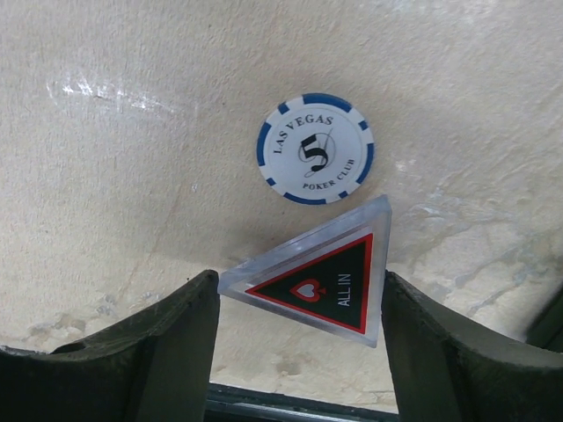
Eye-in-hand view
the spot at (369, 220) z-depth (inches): 5.5
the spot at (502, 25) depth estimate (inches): 4.3
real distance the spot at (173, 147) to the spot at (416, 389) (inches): 4.2
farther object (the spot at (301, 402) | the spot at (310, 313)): spot at (301, 402)
